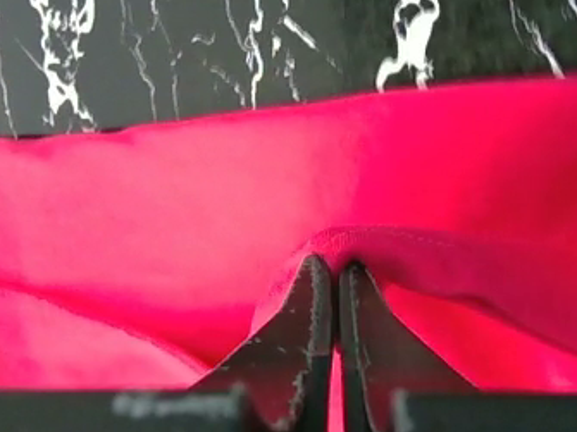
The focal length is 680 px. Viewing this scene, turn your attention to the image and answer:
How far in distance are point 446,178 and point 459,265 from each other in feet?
0.146

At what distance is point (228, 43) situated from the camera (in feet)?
0.860

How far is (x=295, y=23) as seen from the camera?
0.776 feet

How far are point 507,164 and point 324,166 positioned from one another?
0.070m

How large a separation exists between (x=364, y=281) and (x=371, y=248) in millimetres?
27

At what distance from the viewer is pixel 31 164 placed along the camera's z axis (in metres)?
0.374

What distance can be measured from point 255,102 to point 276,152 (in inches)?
0.91

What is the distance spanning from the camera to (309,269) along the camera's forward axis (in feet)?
0.440

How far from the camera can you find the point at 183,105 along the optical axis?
290 millimetres

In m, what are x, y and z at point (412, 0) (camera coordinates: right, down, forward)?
(0.038, -0.066, 0.202)

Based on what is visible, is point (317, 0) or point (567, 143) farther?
point (317, 0)

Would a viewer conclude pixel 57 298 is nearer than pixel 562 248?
No

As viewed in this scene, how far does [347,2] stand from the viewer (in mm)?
219

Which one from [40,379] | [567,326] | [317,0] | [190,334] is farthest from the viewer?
[40,379]

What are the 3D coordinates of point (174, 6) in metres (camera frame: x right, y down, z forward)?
(-0.047, -0.087, 0.279)

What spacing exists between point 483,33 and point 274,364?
0.136 m

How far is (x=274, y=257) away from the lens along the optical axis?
0.267 meters

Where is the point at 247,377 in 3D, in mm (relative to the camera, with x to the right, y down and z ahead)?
(-5, 20, 84)

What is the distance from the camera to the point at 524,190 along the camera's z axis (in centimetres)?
18.5

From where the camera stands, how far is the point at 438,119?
20.0cm

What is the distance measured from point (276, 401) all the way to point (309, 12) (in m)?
0.181

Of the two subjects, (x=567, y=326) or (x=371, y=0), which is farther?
(x=371, y=0)

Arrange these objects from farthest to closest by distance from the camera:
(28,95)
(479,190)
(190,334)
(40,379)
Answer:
(40,379), (28,95), (190,334), (479,190)
